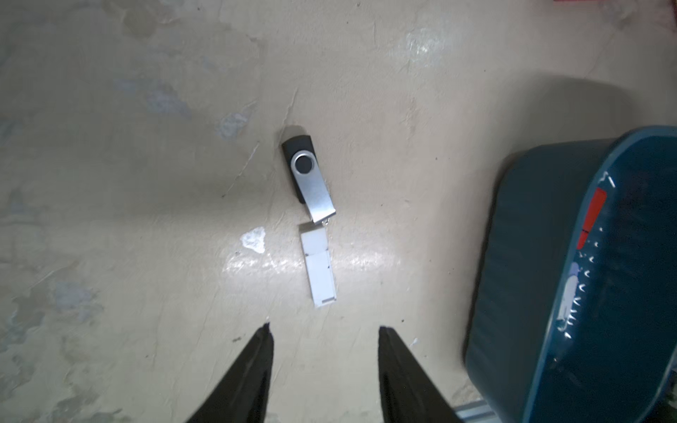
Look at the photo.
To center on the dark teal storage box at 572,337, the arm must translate right.
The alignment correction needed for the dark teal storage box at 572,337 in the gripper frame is 26.7 cm right and 15.1 cm down.
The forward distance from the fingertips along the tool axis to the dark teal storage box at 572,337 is 11.0 cm.
